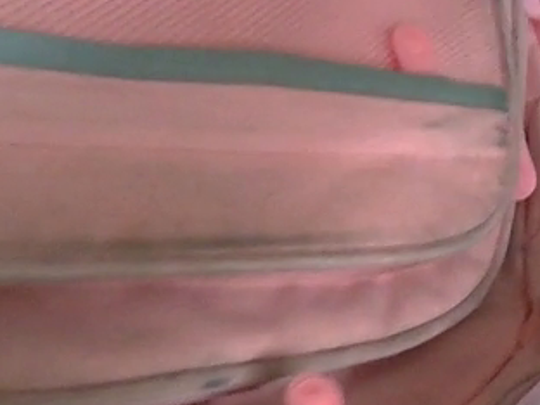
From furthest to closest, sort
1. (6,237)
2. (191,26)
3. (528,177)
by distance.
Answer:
(528,177) → (191,26) → (6,237)

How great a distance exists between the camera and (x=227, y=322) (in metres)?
0.166

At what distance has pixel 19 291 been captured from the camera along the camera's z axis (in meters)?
0.151

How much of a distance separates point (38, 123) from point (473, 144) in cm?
13.1

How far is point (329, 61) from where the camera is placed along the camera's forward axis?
0.197 meters

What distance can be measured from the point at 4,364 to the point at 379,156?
4.43 inches

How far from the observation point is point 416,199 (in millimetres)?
201

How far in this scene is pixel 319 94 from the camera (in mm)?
193

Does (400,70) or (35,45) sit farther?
(400,70)

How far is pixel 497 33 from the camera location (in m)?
0.236

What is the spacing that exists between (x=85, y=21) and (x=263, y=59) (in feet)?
0.152

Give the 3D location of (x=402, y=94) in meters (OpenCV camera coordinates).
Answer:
(0.040, -0.032, 0.208)

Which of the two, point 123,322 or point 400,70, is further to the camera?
point 400,70

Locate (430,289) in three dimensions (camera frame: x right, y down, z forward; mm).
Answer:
(48, 26, 202)

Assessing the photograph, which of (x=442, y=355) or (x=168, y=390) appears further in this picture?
(x=442, y=355)

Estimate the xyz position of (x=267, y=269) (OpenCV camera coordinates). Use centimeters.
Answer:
(-0.1, 1.7, 17.1)

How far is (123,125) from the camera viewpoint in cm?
16.3

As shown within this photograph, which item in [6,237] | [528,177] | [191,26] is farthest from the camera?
[528,177]

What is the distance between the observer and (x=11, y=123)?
15.4 cm

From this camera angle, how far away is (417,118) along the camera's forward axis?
0.208 meters

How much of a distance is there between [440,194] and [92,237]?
0.105 metres

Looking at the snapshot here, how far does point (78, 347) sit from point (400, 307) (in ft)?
0.296
